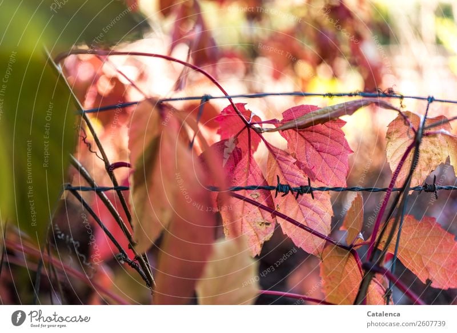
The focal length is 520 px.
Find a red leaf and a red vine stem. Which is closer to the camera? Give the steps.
Red leaf: pixel (185, 235), depth ≈ 35.2 cm
Red vine stem: pixel (152, 55), depth ≈ 50.6 cm
Compare the depths: 35.2 < 50.6
Closer to the camera: red leaf
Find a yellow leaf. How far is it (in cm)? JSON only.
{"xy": [229, 275], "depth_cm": 42.9}
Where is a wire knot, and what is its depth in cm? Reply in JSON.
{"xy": [292, 189], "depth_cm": 51.5}
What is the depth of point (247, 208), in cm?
52.2
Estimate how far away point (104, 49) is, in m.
0.553
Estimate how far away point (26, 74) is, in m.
0.401
